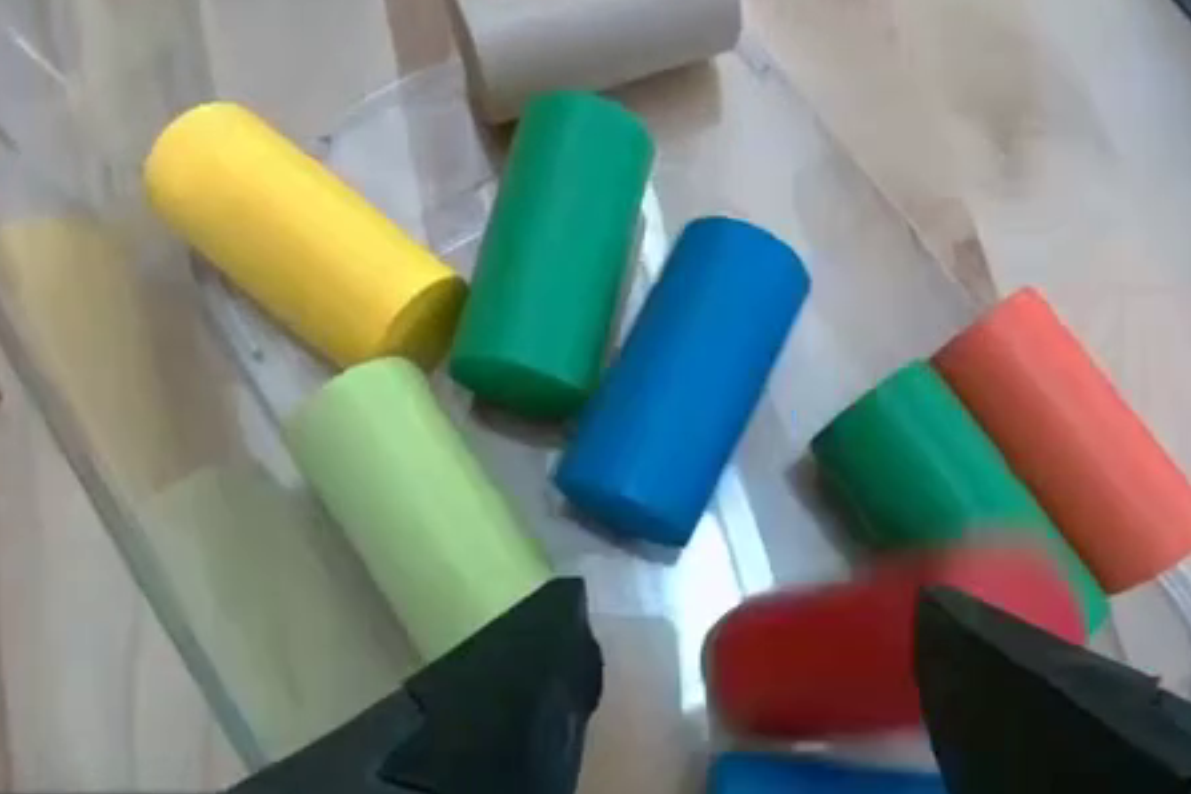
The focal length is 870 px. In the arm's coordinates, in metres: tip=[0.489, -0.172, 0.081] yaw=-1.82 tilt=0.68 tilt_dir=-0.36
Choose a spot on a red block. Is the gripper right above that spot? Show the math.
Red block: at (869, 659)
Spot straight below the gripper: (700, 663)
Offset right in the picture ≈ 0.023 m
Offset up in the picture ≈ -0.004 m
Picture right, in the arm's axes = (cos(yaw), sin(yaw)) = (cos(-1.82), sin(-1.82)) = (-0.247, -0.969)
Picture up, in the arm's axes = (-sin(yaw), cos(yaw)) = (0.969, -0.247)
Move = offset right × picture right + offset up × picture up = 0.023 × (-0.247, -0.969) + (-0.004) × (0.969, -0.247) = (-0.010, -0.021) m
Target = tip + move = (0.489, -0.172) + (-0.010, -0.021) = (0.479, -0.193) m
Length of the move = √((-0.010)² + (-0.021)²) = 0.023 m
Lined up (within 0.02 m)? 0.023 ≥ 0.02, so no
